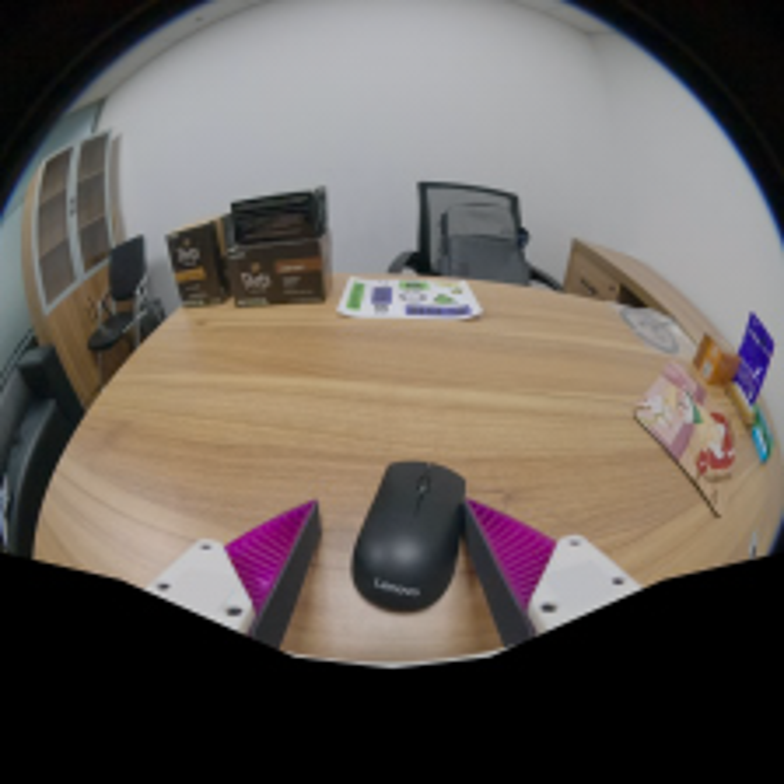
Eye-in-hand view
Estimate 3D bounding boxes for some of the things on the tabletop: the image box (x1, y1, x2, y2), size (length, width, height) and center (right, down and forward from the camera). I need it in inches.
black computer mouse: [354, 462, 466, 609]; [3.7, 2.2, 1.6]; [0.5, 3.3, 6.6] in

